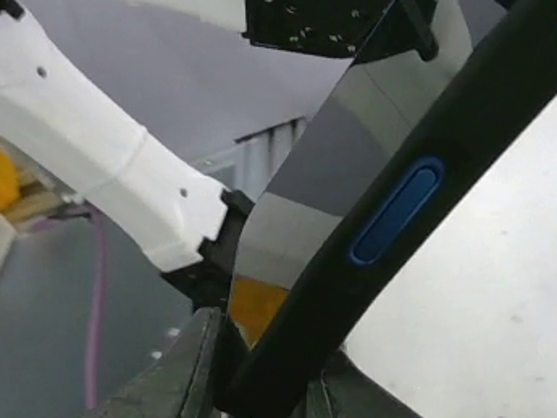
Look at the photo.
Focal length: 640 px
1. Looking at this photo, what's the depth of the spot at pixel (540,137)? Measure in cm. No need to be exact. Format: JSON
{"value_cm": 59}
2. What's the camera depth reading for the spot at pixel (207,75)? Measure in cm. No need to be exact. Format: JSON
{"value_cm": 73}
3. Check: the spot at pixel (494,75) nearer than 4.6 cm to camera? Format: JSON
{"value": false}
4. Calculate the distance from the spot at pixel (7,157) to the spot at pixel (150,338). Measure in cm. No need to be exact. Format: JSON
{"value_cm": 48}
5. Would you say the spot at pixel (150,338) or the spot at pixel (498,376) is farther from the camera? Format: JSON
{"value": "spot at pixel (150,338)"}
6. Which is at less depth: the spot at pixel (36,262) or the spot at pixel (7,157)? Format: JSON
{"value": "spot at pixel (36,262)"}
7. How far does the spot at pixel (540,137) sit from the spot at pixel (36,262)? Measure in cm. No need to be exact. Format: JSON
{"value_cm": 61}
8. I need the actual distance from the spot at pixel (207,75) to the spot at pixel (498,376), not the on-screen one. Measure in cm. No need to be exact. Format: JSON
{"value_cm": 46}
